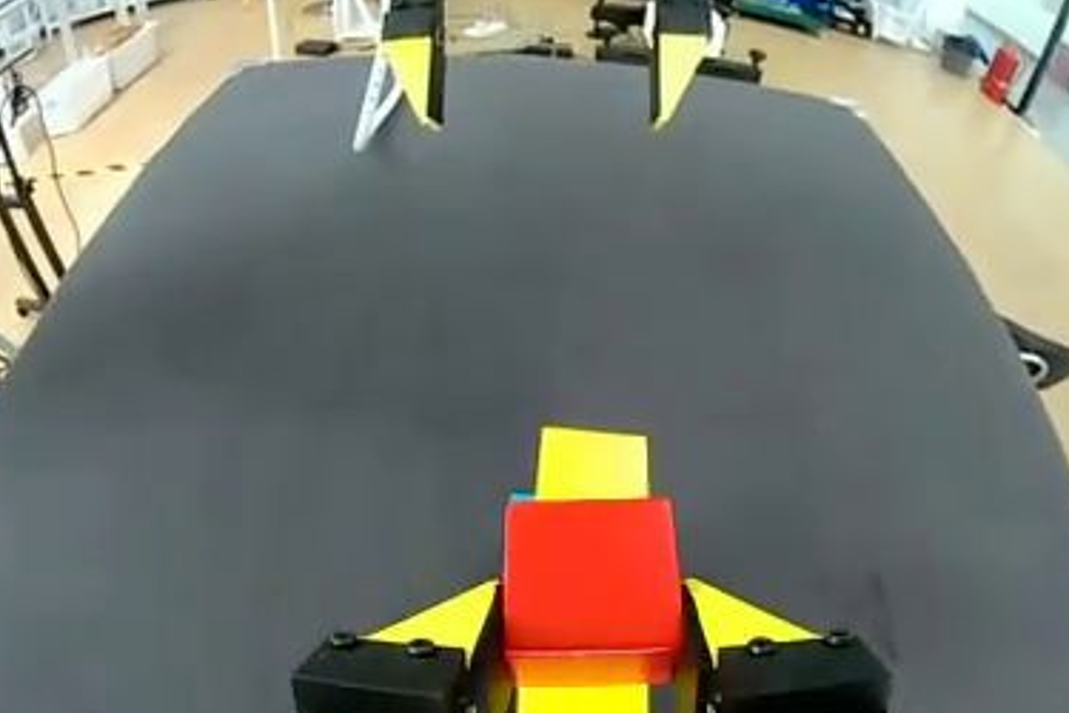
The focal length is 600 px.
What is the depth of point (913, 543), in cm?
26.1
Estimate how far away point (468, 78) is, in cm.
49.7
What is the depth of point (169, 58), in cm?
225.0
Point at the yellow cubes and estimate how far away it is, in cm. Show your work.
Location: (591, 466)
Edges: (537, 463), (648, 463)
Apparent size = 648 - 537 = 111 px
True size: about 3.1 cm
Distance = focal length * true size / apparent size = 600 * 3.1 / 111 = 16.8 cm
